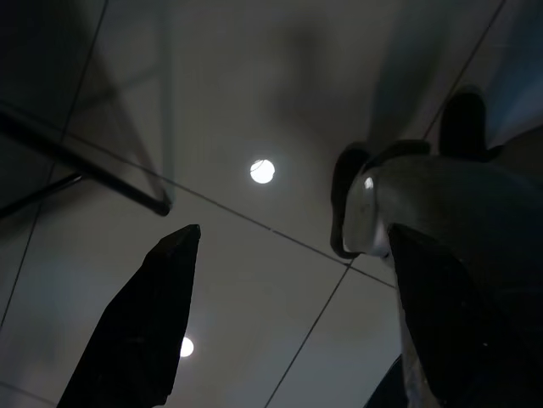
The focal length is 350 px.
<question>How far does the camera sit from the spot at (417, 291) in centimeters? No need to be exact. Use a full sentence.</question>
<answer>From the lens, the spot at (417, 291) is about 9 centimeters away.</answer>
<question>What distance is the spot at (295, 81) from the camera at in centimeters? No need to be exact. Use a full sentence.</question>
<answer>From the look of it, the spot at (295, 81) is 56 centimeters from the camera.</answer>
<question>I'm checking: the spot at (171, 117) further than 30 centimeters from the camera? (Y/N)</question>
<answer>Y.</answer>
<question>At what distance from the camera does the spot at (320, 247) appear in centimeters? No need to be exact. Use a full sentence.</question>
<answer>Looking through the camera, the spot at (320, 247) is about 63 centimeters away.</answer>
<question>Between the spot at (289, 106) and the spot at (320, 247), how far is it in centimeters? No need to be exact. Use a full sentence.</question>
<answer>As the crow flies, the spot at (320, 247) to the spot at (289, 106) is 25 centimeters.</answer>
<question>Give me the depth of the spot at (289, 106). Answer in centimeters. No need to be exact. Use a full sentence.</question>
<answer>The spot at (289, 106) has a depth from the camera of 57 centimeters.</answer>
<question>Report the depth value at the spot at (167, 109). Answer in centimeters. No need to be exact. Use a full sentence.</question>
<answer>The depth at the spot at (167, 109) is 58 centimeters.</answer>
